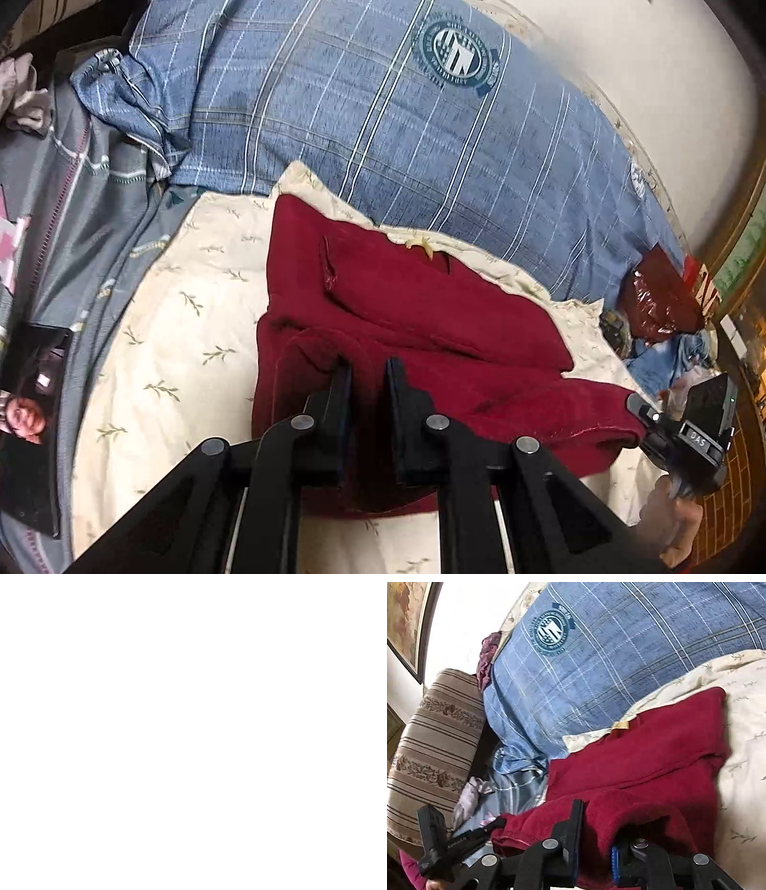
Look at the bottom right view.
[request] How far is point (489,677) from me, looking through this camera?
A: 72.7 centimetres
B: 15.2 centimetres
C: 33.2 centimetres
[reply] A
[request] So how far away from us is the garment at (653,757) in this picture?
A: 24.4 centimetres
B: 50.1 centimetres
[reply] A
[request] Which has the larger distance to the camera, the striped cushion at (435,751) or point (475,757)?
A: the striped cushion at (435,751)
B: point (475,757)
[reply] B
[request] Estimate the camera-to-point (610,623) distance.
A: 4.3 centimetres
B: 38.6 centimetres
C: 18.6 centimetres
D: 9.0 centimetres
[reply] B
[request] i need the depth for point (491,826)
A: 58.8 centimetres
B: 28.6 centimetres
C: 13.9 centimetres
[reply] B
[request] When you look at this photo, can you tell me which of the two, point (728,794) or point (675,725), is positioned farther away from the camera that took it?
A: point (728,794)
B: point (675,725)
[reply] B
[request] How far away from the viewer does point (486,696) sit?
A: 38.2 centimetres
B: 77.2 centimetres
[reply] B
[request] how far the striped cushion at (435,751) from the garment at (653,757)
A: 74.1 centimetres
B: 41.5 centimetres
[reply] A
